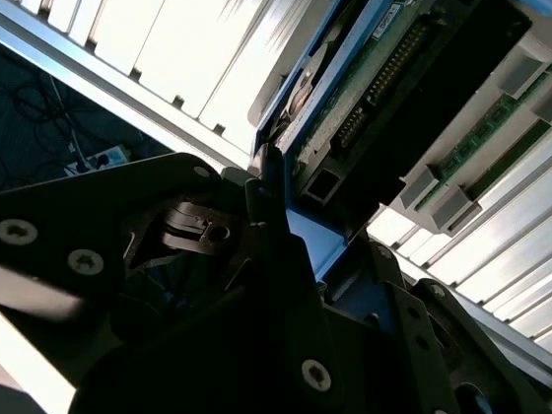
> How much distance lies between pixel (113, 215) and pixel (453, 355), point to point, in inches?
About 3.7 inches
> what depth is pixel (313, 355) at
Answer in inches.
About 2.7 inches
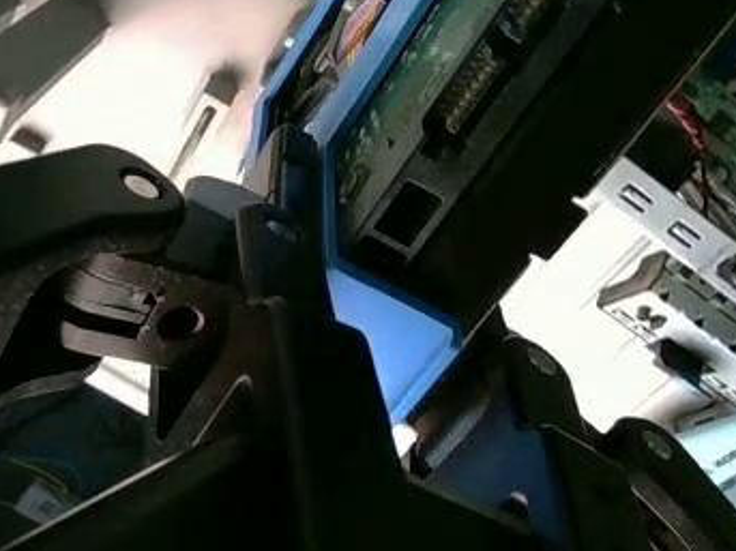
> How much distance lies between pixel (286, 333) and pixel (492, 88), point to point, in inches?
About 2.1 inches
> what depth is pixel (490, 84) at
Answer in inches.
About 4.9 inches
